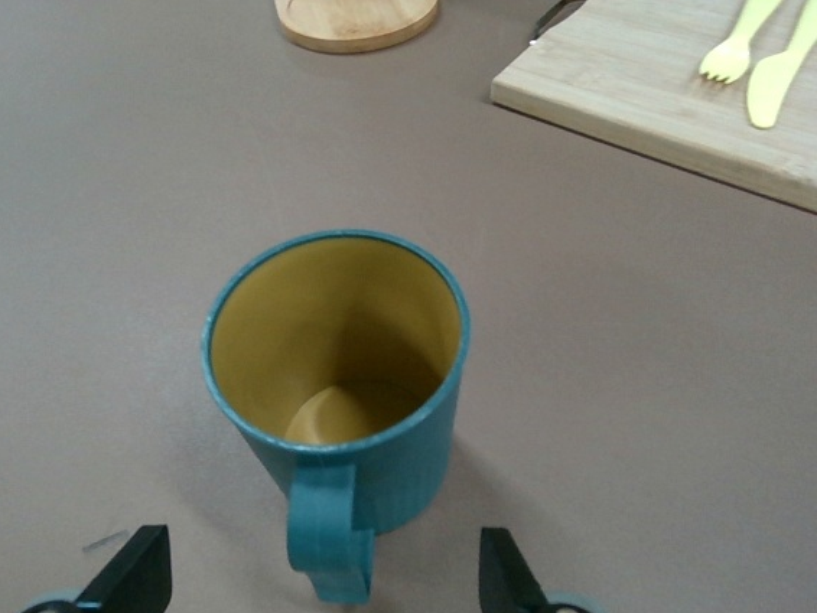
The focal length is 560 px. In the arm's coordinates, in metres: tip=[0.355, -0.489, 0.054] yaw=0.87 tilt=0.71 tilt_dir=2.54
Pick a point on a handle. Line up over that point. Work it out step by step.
Handle: at (334, 553)
Going straight down, the gripper lands at: (324, 562)
Offset right in the image ≈ 0.004 m
Offset up in the image ≈ -0.002 m
Image right, in the arm's axes = (cos(yaw), sin(yaw)) = (cos(0.87), sin(0.87)) = (0.645, 0.764)
Image up, in the arm's axes = (-sin(yaw), cos(yaw)) = (-0.764, 0.645)
Move = offset right × image right + offset up × image up = 0.004 × (0.645, 0.764) + (-0.002) × (-0.764, 0.645) = (0.004, 0.002) m
New position = tip + move = (0.355, -0.489) + (0.004, 0.002) = (0.359, -0.487) m
Length of the move = √(0.004² + 0.002²) = 0.004 m
Lined up to begin with (within 0.02 m)? 0.004 < 0.02, so yes
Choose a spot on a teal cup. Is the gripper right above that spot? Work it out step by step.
Teal cup: at (334, 341)
Going straight down, the gripper lands at: (324, 562)
Offset right in the image ≈ -0.002 m
Offset up in the image ≈ 0.098 m
Image right, in the arm's axes = (cos(yaw), sin(yaw)) = (cos(0.87), sin(0.87)) = (0.645, 0.764)
Image up, in the arm's axes = (-sin(yaw), cos(yaw)) = (-0.764, 0.645)
Move = offset right × image right + offset up × image up = -0.002 × (0.645, 0.764) + 0.098 × (-0.764, 0.645) = (-0.076, 0.062) m
New position = tip + move = (0.355, -0.489) + (-0.076, 0.062) = (0.279, -0.427) m
Length of the move = √((-0.076)² + 0.062²) = 0.098 m
Lined up (within 0.02 m)? 0.098 ≥ 0.02, so no
